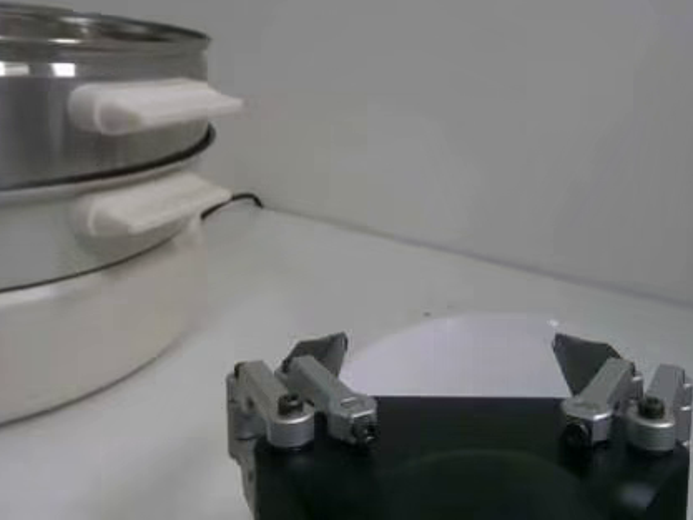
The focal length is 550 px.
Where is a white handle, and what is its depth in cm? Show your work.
Location: (115, 108)
Edges: (68, 111), (241, 101)
Size in the image = sqrt((241 - 68)**2 + (111 - 101)**2) = 173 px
Real size ~ 9.2 cm
Distance from the camera = focal length * real size / size in the image = 550 * 9.2 / 173 = 29.2 cm
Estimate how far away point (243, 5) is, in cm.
63.5
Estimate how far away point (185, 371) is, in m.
0.384
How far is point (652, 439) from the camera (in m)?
0.146
